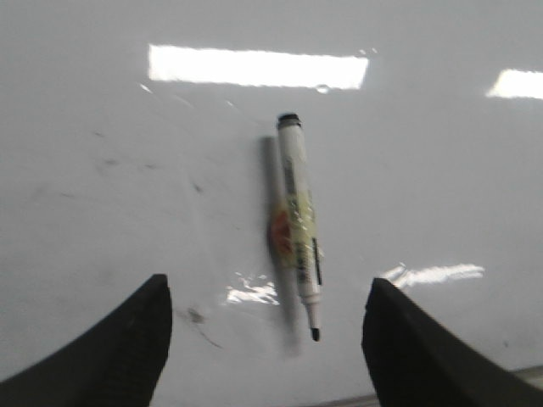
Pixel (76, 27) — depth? Somewhere near 24.7 cm.
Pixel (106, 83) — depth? Somewhere near 24.8 cm.
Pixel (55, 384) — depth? Somewhere near 6.5 cm.
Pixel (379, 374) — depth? Somewhere near 9.8 cm.
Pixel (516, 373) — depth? Somewhere near 31.0 cm.
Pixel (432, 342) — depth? Somewhere near 7.9 cm.
